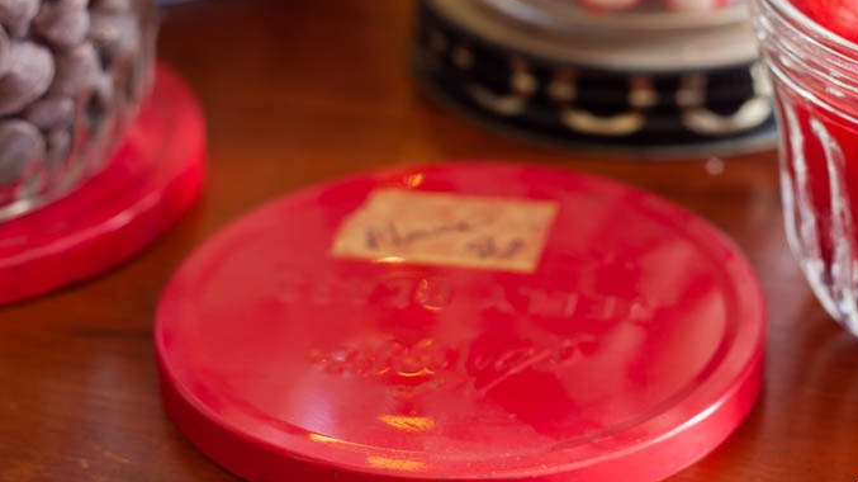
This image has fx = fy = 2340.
[request] How far is the paper label on lid @ (448, 231) from where the picture was taken? No need to be exact.
[reply] 379 millimetres
[request] For this image, determine the depth of the red plastic lid @ (459, 341). No need to be exact.
[reply] 353 millimetres
[request] How far away from the viewer does the spot at pixel (676, 28) sit? No need to be exact.
[reply] 412 millimetres
[request] camera to the spot at pixel (745, 329) distance pls
No need to be exact.
[reply] 356 millimetres
[request] What depth would a depth sensor at the camera report for the spot at pixel (366, 50)? No need to be exact.
[reply] 450 millimetres
[request] the depth at the spot at pixel (25, 234)? No need to be exact.
[reply] 374 millimetres
